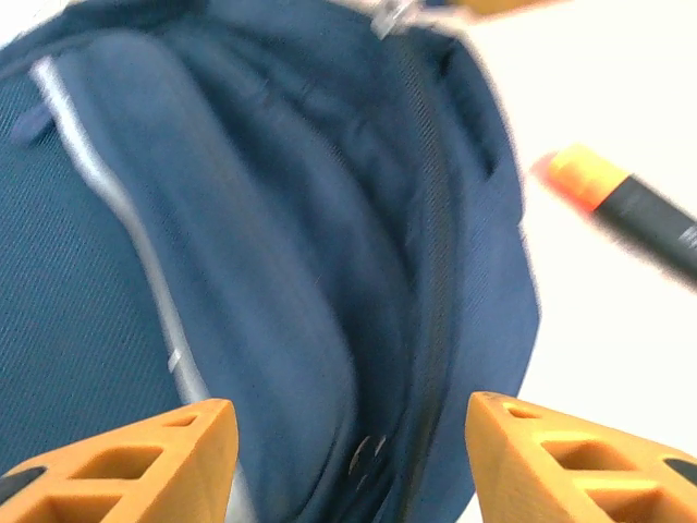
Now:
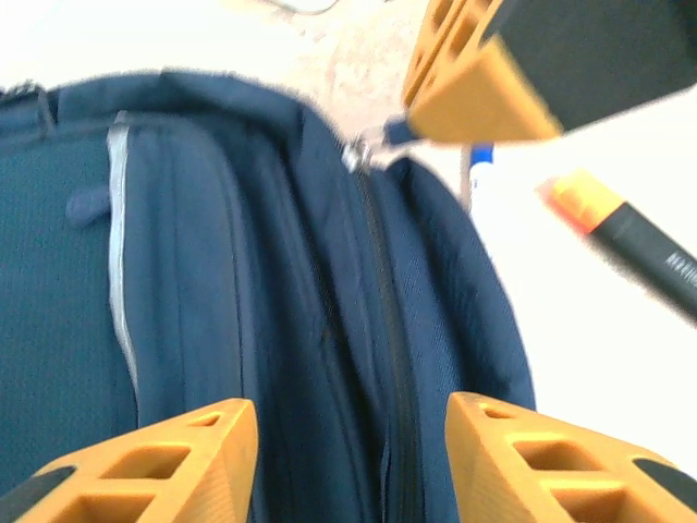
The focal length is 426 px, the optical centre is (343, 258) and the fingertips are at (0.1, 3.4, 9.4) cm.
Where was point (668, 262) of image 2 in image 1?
[682, 237]
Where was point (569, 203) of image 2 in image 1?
[569, 179]
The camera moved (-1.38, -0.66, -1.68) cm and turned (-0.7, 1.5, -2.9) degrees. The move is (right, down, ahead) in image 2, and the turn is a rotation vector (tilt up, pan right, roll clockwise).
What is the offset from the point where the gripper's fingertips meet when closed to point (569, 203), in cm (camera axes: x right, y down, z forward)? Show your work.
Match in image 1: (569, 179)
Lens distortion: small
With the camera's turn undone = (569, 179) rotated by (0.7, -1.5, 2.9) degrees = (559, 186)
Shift in y = 186 - 203 = -17 px
Pixels from centre = 186 - 258 = -72 px
Depth = (focal length · move down - pixels from centre · move ahead) / shift = (426 · (-0.66) - (-72) · (-1.68)) / (-17) = (-281.16 - 120.96) / (-17) = -402.12 / (-17) = 23.7 cm
Right of the camera = (x - centre x) · depth / focal length = (569 - 343) · 23.7 / 426 = 12.6 cm
Down from the camera = (y - centre y) · depth / focal length = (203 - 258) · 23.7 / 426 = -3.1 cm
Offset = (right, down, depth) - fingertips = (12.6, -3.1, 23.7) - (0.1, 3.4, 9.4) = (12.5, -6.5, 14.3) cm
If I closed now, would that point be between the fingertips? no
